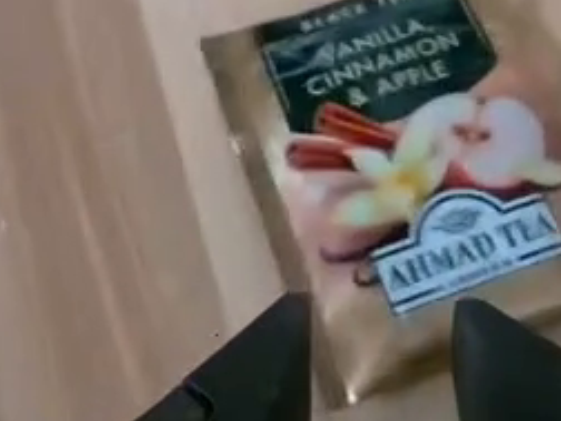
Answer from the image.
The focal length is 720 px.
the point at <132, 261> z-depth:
14 centimetres
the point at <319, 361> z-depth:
13 centimetres
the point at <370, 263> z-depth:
13 centimetres
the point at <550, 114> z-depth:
13 centimetres
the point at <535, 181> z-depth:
13 centimetres
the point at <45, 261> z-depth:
14 centimetres
